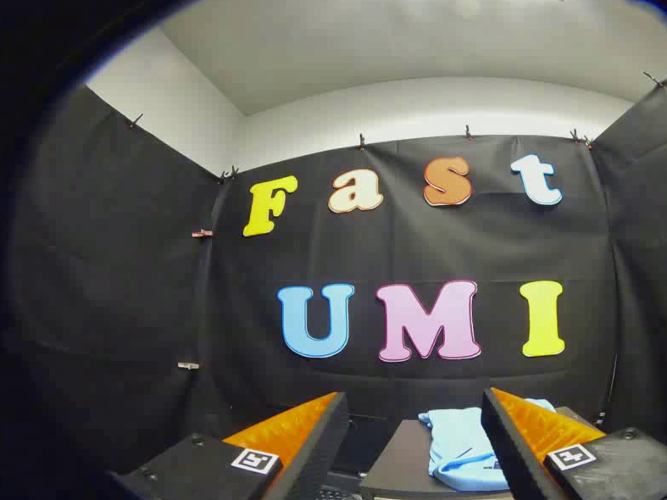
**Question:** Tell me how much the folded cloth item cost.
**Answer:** Can't tell from the photo.

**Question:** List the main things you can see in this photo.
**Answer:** There are two gripper jaws with orange inserts, a light blue cloth item on a dark surface, black curtains held by clips, and colourful letters.

**Question:** What distance separates the light blue garment seen at <461, 451> from the camera in m?
**Answer:** 0.283 m.

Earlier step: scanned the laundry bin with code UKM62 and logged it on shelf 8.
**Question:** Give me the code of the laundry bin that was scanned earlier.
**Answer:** The bin code was UKM62.

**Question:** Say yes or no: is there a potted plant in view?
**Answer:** No, there is no potted plant in view.

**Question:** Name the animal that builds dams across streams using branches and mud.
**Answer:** Beavers build dams across streams using branches and mud.

